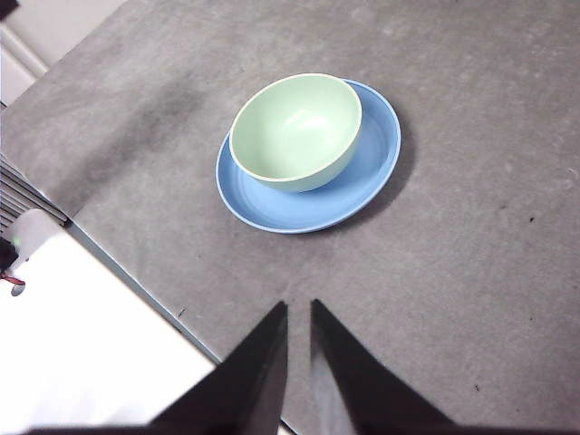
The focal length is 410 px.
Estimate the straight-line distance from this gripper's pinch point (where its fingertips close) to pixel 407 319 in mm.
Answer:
236

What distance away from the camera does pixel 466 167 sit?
15.17 inches

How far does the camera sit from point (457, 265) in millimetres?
344

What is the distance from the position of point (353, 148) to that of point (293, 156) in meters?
0.088

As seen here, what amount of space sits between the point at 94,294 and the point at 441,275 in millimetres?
349

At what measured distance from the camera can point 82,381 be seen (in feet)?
1.272

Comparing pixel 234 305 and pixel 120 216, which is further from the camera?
pixel 120 216

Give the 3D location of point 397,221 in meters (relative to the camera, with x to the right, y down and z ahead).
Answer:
(0.093, 0.005, 0.378)

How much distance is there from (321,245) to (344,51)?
0.268 metres

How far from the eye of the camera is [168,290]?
0.413m

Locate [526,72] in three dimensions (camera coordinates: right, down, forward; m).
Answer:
(0.235, -0.147, 0.420)

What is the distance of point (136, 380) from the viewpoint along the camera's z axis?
0.374 metres

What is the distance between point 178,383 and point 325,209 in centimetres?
20.7

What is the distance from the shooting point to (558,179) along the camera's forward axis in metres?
0.356

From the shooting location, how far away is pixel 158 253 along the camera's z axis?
44.1 cm

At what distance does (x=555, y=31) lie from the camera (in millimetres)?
436

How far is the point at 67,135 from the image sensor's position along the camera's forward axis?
589 mm

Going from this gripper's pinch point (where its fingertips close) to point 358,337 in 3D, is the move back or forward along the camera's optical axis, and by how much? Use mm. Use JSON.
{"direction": "forward", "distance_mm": 216}

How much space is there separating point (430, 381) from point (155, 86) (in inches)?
20.29

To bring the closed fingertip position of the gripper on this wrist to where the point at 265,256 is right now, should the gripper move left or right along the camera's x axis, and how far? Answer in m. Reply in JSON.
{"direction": "left", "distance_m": 0.032}

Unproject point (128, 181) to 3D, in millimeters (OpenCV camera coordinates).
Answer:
(-209, -43, 507)

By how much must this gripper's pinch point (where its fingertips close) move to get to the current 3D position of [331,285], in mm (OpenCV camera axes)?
(30, 33, 243)

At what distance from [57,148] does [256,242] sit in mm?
362

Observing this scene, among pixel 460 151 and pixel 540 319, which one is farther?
pixel 460 151

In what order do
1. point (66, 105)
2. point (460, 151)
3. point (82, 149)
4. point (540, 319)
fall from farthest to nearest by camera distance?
point (66, 105) → point (82, 149) → point (460, 151) → point (540, 319)

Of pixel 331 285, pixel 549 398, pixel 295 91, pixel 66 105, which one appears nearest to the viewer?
pixel 549 398

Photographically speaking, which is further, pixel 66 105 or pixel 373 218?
pixel 66 105
